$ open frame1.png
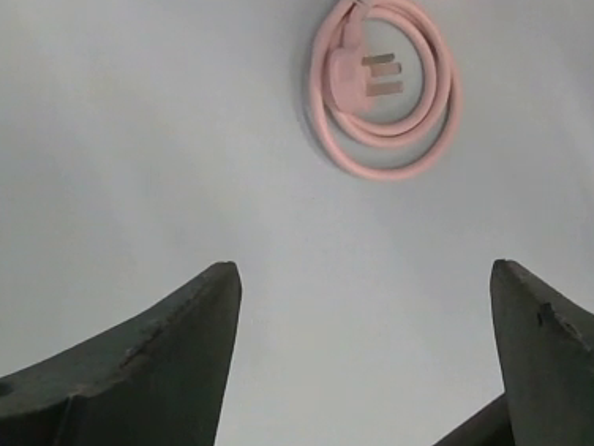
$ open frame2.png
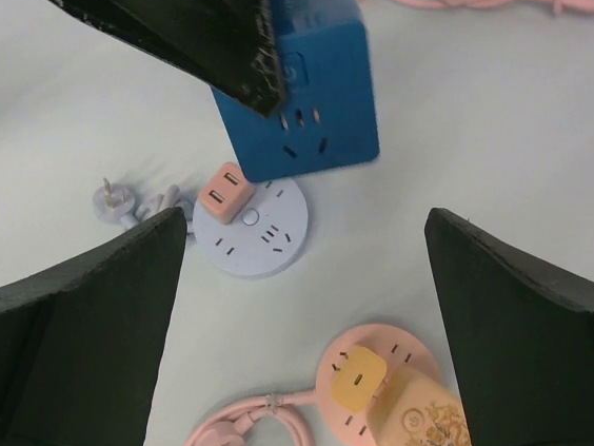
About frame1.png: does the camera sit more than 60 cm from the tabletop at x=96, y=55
Nope
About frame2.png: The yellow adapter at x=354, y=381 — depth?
Somewhere near 30.7 cm.
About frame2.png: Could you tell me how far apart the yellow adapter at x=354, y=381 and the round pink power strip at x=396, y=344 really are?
My estimate is 7.0 cm.
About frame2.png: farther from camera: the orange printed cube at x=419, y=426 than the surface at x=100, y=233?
Nope
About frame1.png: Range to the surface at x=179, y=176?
Approximately 33.2 cm.
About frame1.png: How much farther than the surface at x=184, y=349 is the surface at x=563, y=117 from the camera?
About 31.2 cm further away.
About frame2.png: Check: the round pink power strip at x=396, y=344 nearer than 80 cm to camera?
Yep
